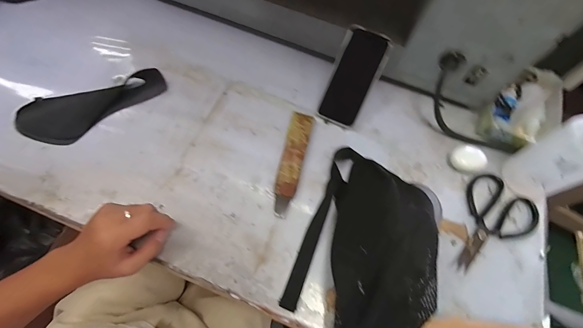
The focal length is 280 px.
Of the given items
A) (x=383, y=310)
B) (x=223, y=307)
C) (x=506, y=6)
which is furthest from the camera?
(x=223, y=307)

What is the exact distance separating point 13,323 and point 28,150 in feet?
0.84

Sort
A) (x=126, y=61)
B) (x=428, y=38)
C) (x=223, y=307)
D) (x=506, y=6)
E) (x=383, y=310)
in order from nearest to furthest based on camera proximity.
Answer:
(x=383, y=310) → (x=506, y=6) → (x=428, y=38) → (x=223, y=307) → (x=126, y=61)

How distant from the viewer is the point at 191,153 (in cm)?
46.7

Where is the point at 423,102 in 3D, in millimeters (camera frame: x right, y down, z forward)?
(257, -120, 552)

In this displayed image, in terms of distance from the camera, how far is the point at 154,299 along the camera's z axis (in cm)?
54.0

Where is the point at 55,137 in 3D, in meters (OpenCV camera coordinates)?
(-0.385, -0.044, 0.465)

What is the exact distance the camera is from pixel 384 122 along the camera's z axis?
0.53 meters

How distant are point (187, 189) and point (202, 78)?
0.22m

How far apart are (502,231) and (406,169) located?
167mm

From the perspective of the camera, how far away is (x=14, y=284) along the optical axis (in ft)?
1.12

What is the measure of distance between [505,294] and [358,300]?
235 mm

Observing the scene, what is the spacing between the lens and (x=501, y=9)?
38.9 centimetres

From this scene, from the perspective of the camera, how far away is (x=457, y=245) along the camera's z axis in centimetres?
43.7

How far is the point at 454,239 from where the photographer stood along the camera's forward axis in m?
0.44

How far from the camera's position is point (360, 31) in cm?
48.0

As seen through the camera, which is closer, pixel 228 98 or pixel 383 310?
pixel 383 310

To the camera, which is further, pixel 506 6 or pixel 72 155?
pixel 72 155

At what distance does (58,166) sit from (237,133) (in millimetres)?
284

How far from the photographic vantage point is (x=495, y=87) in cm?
48.0

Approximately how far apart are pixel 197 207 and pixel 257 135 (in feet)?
0.51

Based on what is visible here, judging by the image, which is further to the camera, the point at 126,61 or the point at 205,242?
the point at 126,61

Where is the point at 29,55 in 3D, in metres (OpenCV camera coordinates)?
(-0.529, -0.219, 0.573)
